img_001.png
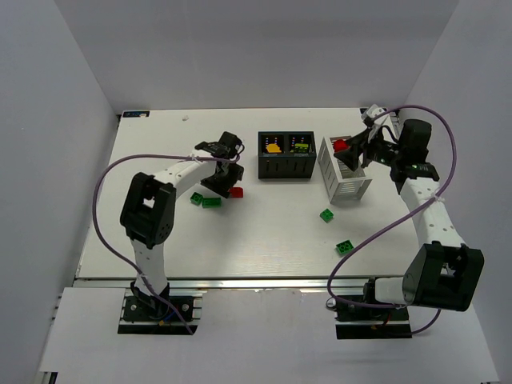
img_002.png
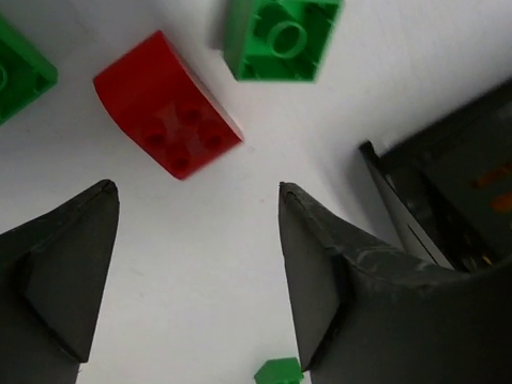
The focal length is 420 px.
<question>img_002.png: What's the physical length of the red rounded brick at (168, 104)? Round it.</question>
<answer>roughly 2 in</answer>
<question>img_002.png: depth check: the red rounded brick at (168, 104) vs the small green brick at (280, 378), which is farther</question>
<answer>the small green brick</answer>
